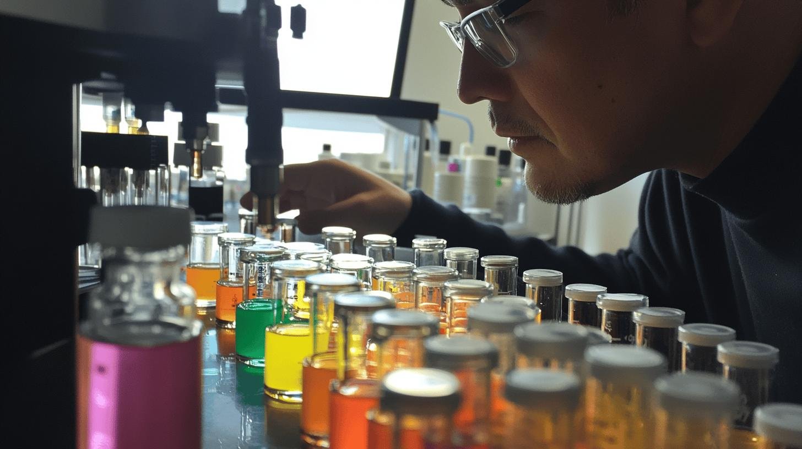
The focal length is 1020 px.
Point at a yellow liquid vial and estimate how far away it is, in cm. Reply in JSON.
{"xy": [286, 360], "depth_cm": 36.6}
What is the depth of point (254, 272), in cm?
43.4
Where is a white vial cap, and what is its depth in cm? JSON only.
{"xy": [697, 394], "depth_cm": 25.5}
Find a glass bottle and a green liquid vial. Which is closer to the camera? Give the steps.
Glass bottle: at (230, 277), depth ~ 47.4 cm
Green liquid vial: at (253, 329), depth ~ 41.0 cm
Compare the depths: 41.0 < 47.4
Closer: green liquid vial
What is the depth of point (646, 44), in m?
0.416
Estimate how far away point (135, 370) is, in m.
0.273
